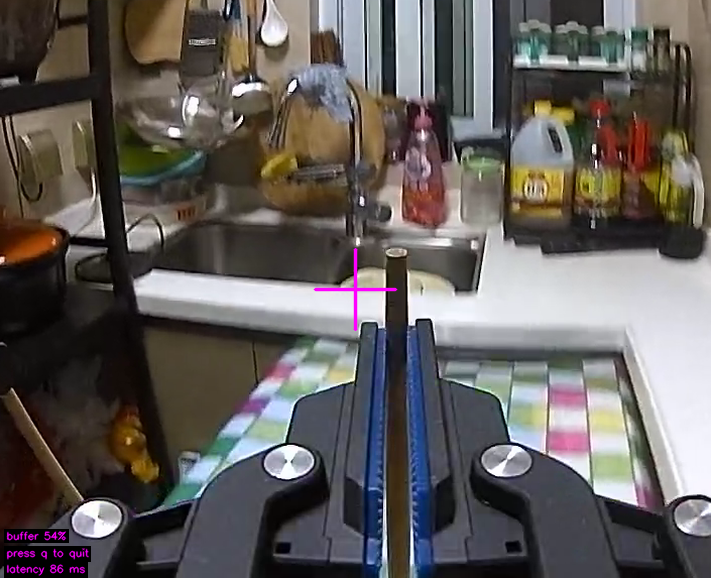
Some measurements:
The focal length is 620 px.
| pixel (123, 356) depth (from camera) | 108.7 cm |
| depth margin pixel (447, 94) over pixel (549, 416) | 73.4 cm |
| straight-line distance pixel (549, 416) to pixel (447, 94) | 97.9 cm |
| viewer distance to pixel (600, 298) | 96.3 cm |
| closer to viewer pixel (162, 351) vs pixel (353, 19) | Pixel (162, 351) |
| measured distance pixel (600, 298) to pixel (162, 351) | 76.6 cm |
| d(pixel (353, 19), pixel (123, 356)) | 99.1 cm |
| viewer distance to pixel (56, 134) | 128.4 cm |
